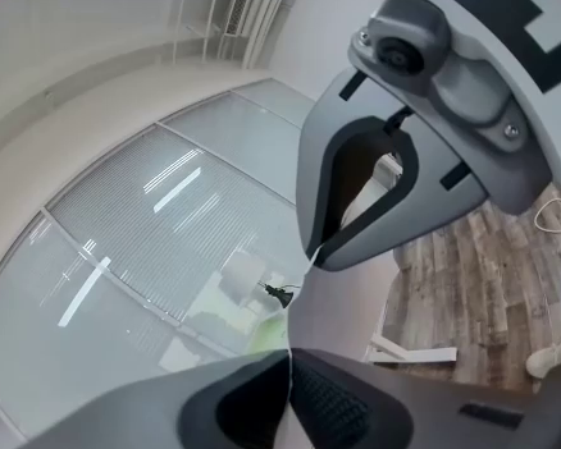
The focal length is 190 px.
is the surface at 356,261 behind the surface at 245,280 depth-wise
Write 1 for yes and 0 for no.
0
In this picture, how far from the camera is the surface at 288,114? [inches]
Roughly 71.9 in
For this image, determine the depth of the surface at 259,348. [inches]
Roughly 28.4 in
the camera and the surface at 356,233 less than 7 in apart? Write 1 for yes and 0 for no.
1
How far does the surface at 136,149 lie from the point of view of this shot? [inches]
Roughly 42.2 in
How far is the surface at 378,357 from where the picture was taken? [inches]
Roughly 34.0 in
